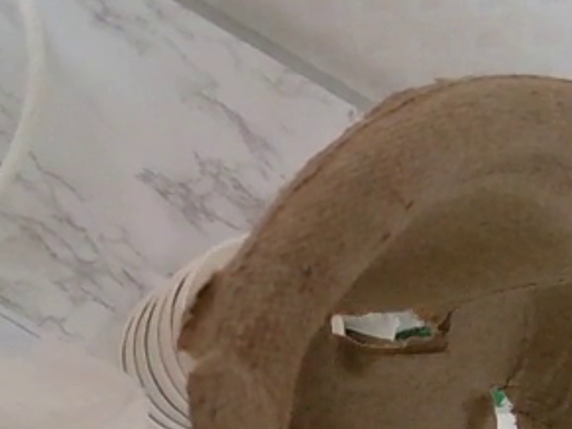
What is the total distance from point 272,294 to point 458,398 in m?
0.073

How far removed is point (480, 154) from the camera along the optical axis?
2.47 inches

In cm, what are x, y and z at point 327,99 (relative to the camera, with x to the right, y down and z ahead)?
(3.8, -10.3, 71.3)

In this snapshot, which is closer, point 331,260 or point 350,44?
point 331,260

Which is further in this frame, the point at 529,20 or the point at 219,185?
the point at 529,20

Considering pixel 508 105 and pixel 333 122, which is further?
pixel 333 122

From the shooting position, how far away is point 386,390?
4.24 inches

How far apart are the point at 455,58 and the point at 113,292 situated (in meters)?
0.373

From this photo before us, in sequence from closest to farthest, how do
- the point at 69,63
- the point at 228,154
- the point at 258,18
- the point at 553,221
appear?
the point at 553,221 < the point at 69,63 < the point at 228,154 < the point at 258,18

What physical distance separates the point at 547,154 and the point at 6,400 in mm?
270

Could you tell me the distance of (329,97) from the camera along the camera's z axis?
715mm

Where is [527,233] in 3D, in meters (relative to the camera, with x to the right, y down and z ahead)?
(0.024, 0.002, 0.077)

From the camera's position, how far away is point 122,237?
544 mm

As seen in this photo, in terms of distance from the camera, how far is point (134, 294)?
1.745 ft

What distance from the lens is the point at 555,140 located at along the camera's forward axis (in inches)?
2.66

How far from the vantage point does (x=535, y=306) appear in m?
0.118

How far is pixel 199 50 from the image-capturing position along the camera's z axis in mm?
649

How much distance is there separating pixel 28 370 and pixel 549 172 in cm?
22.0

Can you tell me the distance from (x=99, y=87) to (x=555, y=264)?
533 mm

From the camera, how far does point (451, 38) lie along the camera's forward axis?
67.9cm

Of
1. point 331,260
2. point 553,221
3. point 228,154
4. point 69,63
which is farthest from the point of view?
point 228,154

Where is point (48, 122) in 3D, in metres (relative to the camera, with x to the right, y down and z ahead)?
(-0.167, -0.063, 0.544)

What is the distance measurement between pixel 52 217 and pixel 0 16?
152 mm
